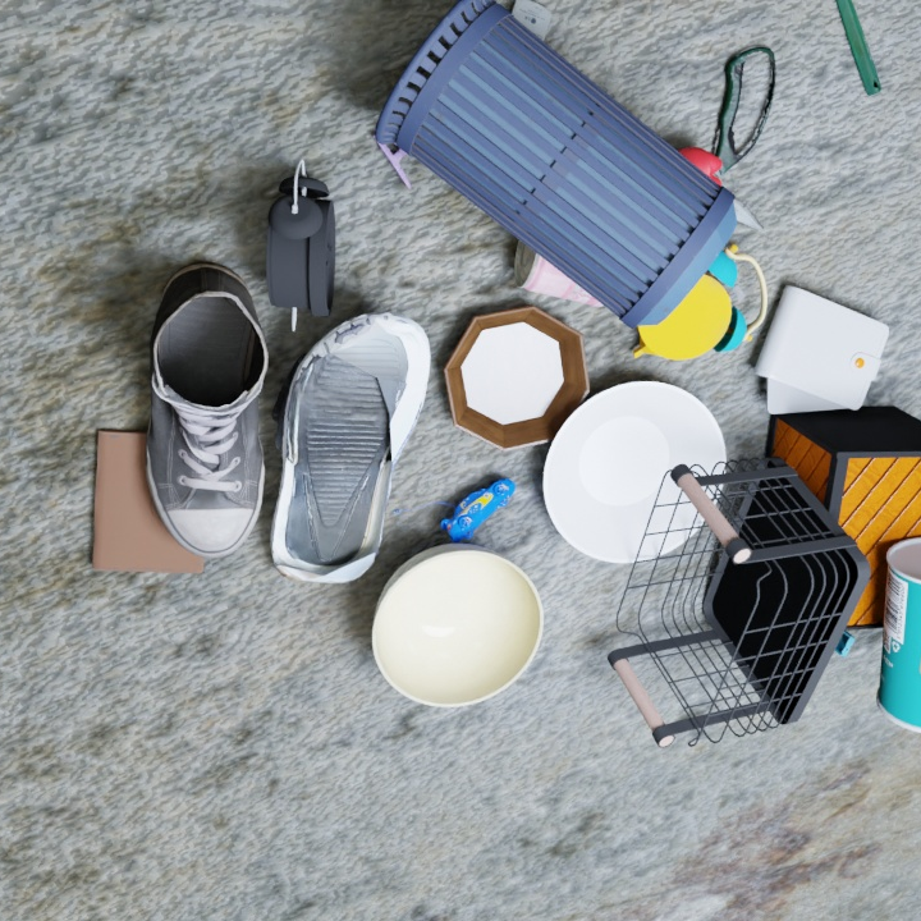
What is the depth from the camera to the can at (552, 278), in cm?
97.8
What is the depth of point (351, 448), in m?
0.942
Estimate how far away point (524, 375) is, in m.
1.006
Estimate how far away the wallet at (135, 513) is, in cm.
96.1
